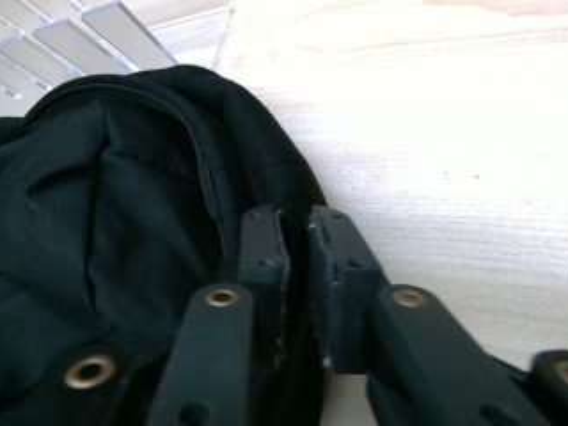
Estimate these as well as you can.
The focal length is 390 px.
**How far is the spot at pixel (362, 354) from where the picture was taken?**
7.9 centimetres

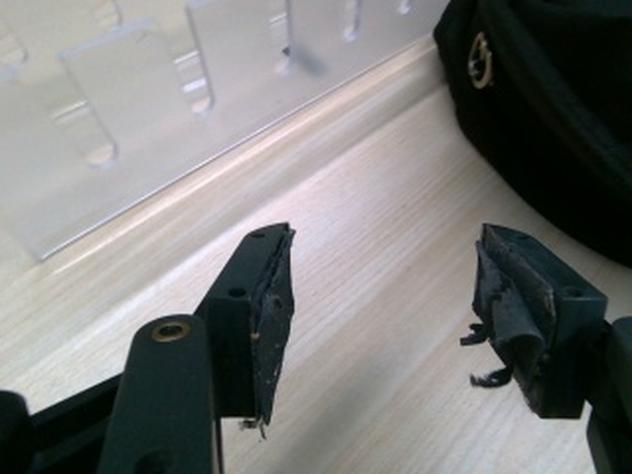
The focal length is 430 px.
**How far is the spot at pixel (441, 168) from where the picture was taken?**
19.4 centimetres

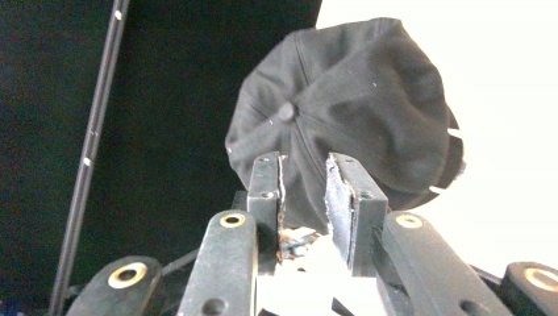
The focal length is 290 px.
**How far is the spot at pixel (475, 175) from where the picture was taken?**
33.2 centimetres

